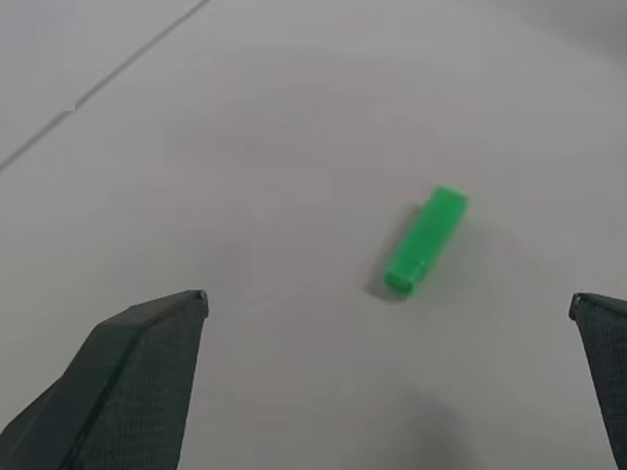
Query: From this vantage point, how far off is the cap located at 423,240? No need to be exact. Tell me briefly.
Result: 15 cm.
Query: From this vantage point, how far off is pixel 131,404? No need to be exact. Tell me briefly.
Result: 7 cm.
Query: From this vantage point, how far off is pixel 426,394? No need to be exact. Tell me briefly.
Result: 13 cm.
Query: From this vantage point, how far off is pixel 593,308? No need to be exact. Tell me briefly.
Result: 9 cm.
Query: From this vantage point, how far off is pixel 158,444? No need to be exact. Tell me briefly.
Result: 8 cm.
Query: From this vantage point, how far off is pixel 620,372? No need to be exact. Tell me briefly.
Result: 8 cm.
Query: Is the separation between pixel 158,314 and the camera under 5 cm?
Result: Nope
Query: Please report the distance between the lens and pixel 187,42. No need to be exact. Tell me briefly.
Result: 24 cm, roughly.
